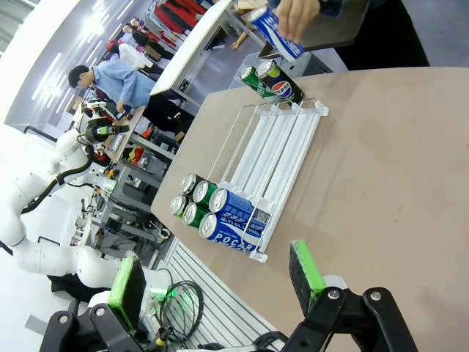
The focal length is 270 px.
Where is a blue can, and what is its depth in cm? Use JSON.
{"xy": [227, 204], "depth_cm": 50.3}
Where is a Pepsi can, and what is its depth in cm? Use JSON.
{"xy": [269, 72], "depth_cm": 61.0}
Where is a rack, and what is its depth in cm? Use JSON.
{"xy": [261, 171], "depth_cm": 67.1}
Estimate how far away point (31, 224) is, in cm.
206.1
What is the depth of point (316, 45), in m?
0.679
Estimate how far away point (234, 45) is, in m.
3.707
